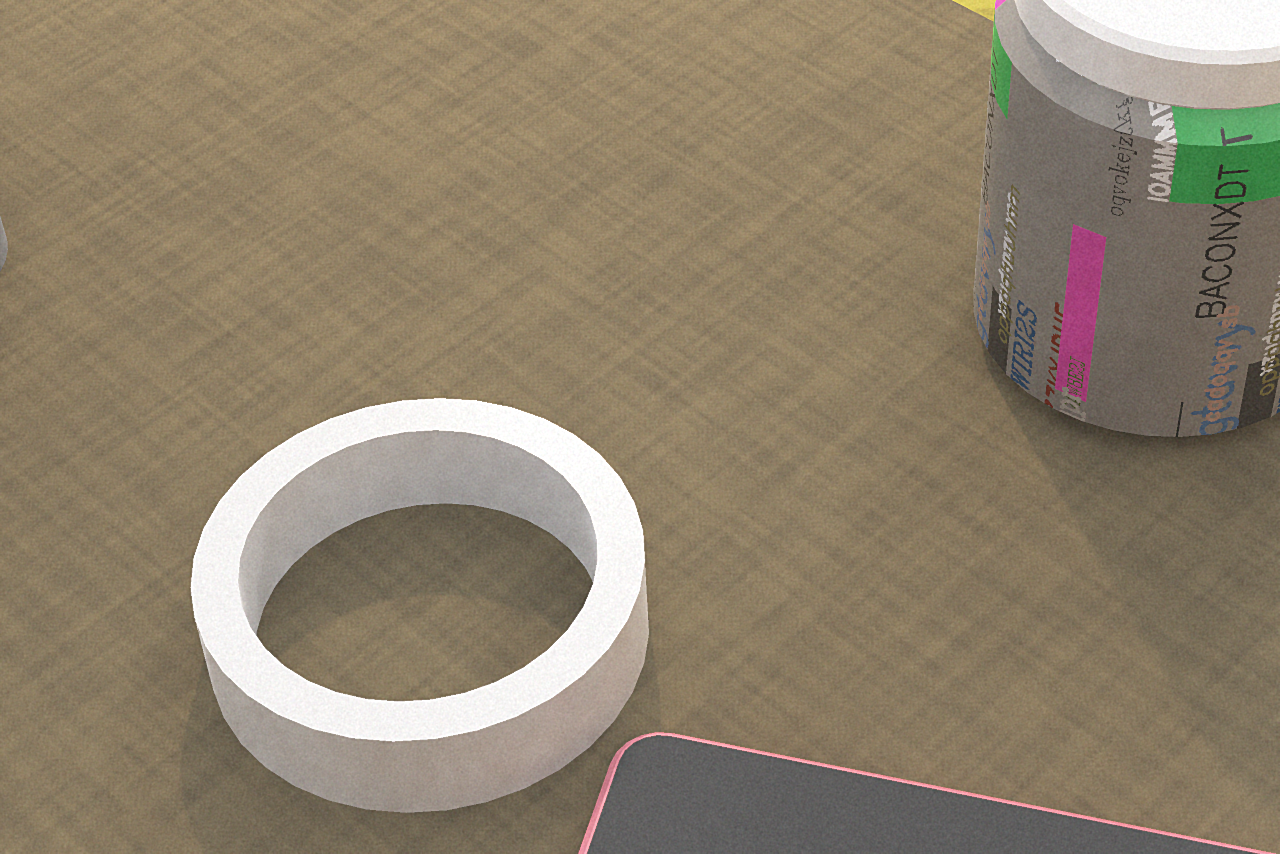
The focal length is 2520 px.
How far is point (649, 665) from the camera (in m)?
0.540
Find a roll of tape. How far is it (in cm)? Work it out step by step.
Pixel: (449, 731)
Opposite edges: (195, 619), (646, 591)
Size in the image = sqrt((646 - 195)**2 + (619 - 591)**2) = 452 px
Physical size ~ 9.4 cm
Depth = focal length * physical size / size in the image = 2520 * 9.4 / 452 = 52.4 cm
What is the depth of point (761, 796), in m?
0.505
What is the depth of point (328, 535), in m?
0.569
